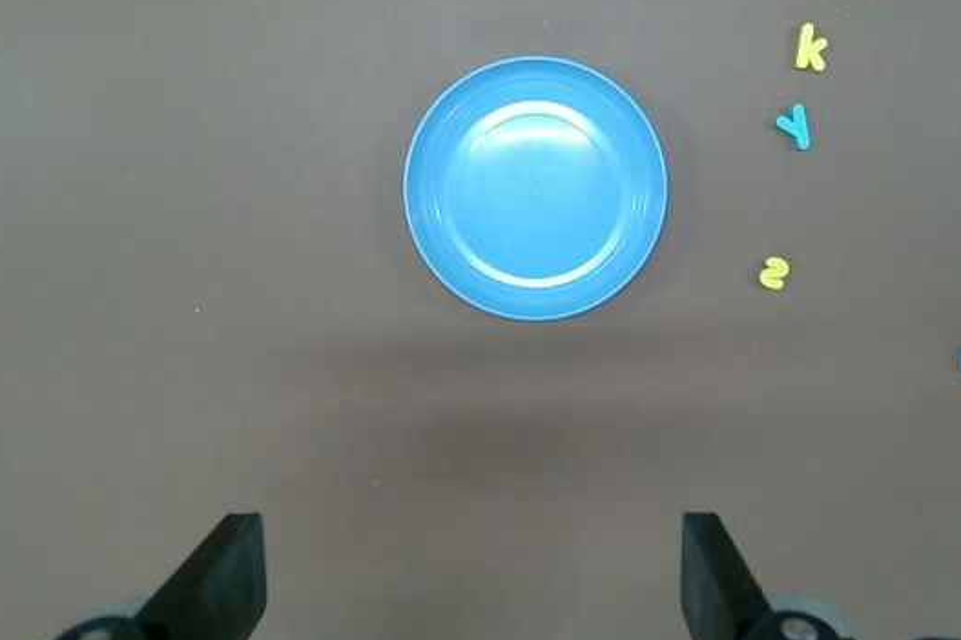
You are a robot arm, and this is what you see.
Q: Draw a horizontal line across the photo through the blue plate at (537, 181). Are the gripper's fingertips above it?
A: No.
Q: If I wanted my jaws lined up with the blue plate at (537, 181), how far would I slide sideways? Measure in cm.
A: Right: 2 cm.
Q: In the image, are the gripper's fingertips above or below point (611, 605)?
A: Above.
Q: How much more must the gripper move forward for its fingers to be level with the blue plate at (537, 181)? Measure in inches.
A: About 15 in.
